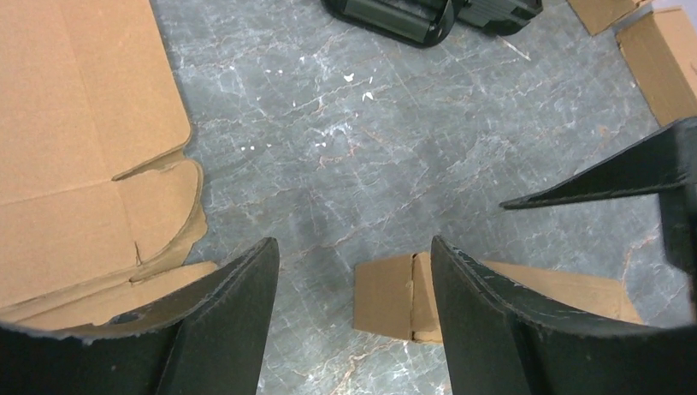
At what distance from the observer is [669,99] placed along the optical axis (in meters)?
0.503

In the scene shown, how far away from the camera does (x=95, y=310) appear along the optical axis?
0.231 meters

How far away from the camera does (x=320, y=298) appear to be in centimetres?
28.7

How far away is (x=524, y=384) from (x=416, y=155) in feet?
0.983

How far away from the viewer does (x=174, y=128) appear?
254mm

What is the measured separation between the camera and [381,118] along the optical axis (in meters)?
0.351

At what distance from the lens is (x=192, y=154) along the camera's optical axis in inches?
11.08

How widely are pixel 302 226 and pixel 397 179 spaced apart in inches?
3.95

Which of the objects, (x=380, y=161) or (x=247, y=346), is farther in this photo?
(x=380, y=161)

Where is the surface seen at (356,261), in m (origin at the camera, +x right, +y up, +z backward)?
(0.007, -0.053, -0.305)

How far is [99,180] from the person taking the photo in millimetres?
240

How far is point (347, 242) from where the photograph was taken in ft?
1.005

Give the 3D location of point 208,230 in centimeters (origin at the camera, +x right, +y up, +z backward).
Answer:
(-10.2, -2.4, -27.1)

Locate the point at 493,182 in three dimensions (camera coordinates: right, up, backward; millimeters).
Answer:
(151, 16, -379)

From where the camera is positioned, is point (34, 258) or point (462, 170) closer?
point (34, 258)

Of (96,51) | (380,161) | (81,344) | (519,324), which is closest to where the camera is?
(81,344)

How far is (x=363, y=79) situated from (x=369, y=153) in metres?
0.076

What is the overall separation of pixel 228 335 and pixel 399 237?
0.245m

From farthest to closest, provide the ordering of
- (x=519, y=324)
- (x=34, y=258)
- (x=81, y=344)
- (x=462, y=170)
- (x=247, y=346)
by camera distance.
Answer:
(x=462, y=170) → (x=34, y=258) → (x=247, y=346) → (x=519, y=324) → (x=81, y=344)

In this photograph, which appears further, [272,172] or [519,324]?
[272,172]

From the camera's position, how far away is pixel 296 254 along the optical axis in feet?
0.948

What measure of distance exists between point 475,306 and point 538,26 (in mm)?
510

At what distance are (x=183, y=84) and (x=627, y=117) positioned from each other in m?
0.553
